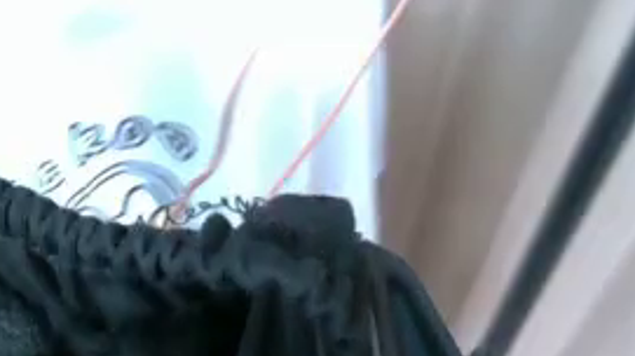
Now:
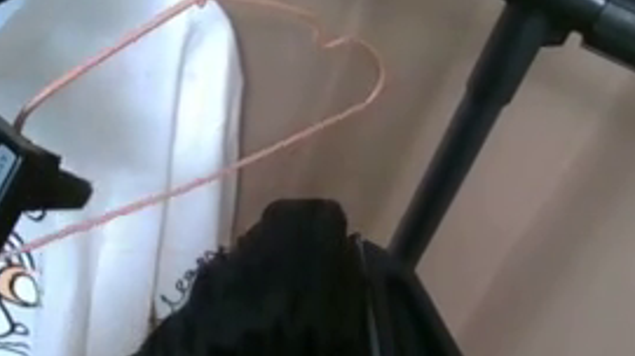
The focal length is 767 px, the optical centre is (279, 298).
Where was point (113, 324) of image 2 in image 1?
hidden
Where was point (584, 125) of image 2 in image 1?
out of view
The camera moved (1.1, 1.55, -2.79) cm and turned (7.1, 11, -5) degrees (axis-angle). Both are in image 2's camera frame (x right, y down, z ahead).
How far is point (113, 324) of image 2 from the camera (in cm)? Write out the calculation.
In image 1: hidden, so can't triangulate
Depth ≈ 73.1 cm
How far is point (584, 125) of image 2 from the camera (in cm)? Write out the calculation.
In image 1: out of view, so can't triangulate
Depth ≈ 55.6 cm
